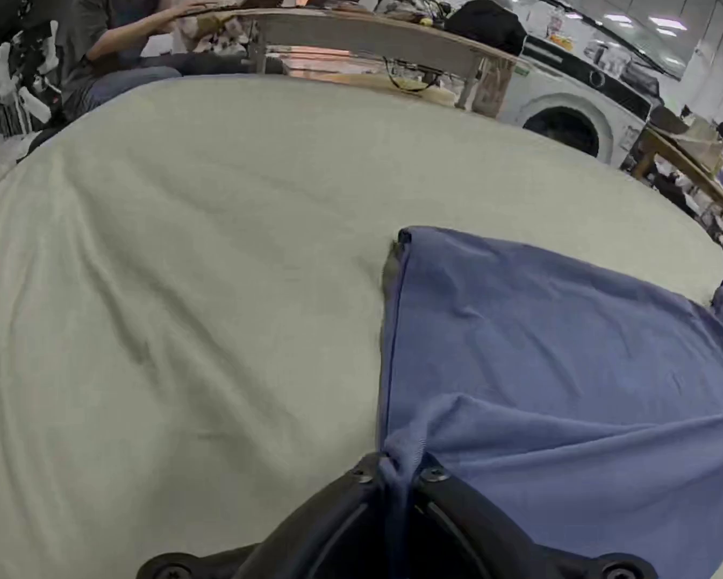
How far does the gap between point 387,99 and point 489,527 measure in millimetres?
683

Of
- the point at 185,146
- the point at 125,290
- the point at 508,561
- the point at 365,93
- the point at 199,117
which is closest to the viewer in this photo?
the point at 508,561

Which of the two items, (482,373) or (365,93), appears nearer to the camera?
(482,373)

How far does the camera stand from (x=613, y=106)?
73.4 centimetres

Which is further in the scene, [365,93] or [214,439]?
[365,93]

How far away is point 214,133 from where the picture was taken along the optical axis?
1.118 ft

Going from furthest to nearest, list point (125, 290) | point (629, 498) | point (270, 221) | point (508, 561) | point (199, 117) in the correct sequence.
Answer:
point (199, 117) → point (270, 221) → point (125, 290) → point (629, 498) → point (508, 561)

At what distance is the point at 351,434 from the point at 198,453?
0.074 metres

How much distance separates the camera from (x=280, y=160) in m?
0.297

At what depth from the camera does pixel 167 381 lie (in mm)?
135

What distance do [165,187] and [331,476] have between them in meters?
0.282

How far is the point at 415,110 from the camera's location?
531 mm

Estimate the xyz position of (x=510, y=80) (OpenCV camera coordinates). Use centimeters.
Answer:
(48.3, -73.5, 81.4)

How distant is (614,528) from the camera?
0.092 metres

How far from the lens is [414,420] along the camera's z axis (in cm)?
12.8

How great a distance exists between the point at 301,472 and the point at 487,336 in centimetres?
12.5

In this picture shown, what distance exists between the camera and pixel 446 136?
0.433 meters

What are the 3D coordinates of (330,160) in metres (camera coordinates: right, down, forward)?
(-0.035, -0.137, 0.308)

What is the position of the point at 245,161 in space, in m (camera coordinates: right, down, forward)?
(-0.121, -0.134, 0.290)

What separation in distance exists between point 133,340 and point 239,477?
0.101 metres

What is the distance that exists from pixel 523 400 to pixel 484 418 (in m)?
0.029

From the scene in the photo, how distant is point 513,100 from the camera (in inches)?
34.23

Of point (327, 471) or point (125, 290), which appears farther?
point (125, 290)
